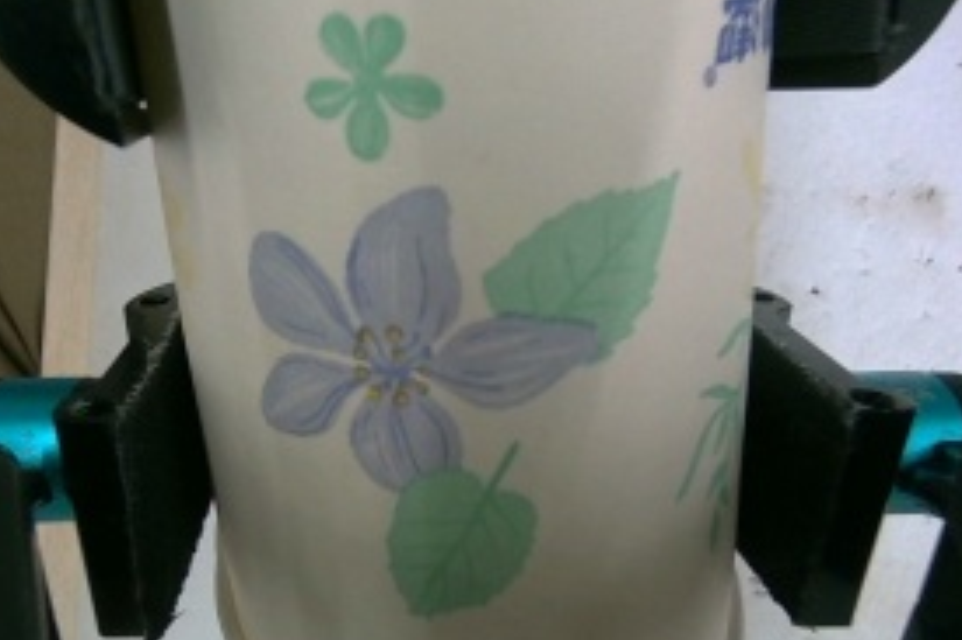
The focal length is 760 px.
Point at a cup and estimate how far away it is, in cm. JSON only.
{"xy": [456, 124], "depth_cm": 6.0}
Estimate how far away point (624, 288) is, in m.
0.066
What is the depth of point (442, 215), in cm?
6.2
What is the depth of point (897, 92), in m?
0.197
